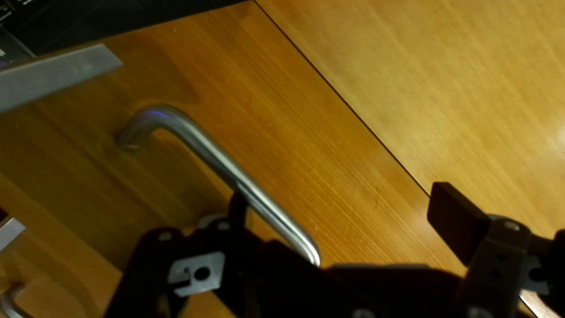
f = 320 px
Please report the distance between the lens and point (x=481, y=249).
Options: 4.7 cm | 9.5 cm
9.5 cm
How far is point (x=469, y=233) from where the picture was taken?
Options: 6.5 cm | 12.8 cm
12.8 cm
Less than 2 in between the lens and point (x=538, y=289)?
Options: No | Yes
No
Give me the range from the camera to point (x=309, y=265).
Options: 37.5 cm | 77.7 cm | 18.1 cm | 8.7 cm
8.7 cm
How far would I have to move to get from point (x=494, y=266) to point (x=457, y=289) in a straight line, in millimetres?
15 mm
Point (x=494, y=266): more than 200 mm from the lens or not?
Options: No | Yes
No
